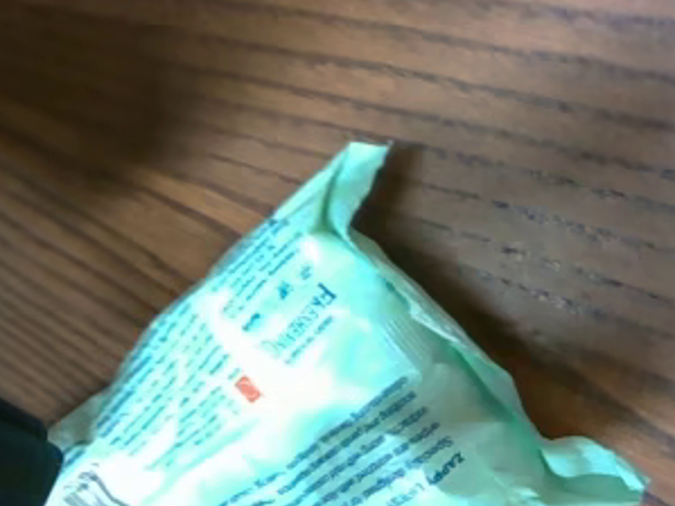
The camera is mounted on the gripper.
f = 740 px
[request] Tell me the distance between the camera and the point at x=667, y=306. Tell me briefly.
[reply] The depth is 13.3 centimeters.
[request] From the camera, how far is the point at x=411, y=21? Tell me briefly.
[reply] Approximately 14.6 centimeters.
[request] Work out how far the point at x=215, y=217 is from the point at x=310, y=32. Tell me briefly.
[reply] Just about 4.5 centimeters.
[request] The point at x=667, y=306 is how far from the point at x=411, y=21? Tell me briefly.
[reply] ~7.1 centimeters
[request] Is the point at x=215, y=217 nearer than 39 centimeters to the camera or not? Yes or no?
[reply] Yes
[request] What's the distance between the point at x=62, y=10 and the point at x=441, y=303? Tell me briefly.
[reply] That's roughly 11.6 centimeters.
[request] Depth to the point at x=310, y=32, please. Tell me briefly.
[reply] Depth: 15.4 centimeters.
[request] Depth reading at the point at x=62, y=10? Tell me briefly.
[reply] Its depth is about 17.6 centimeters.
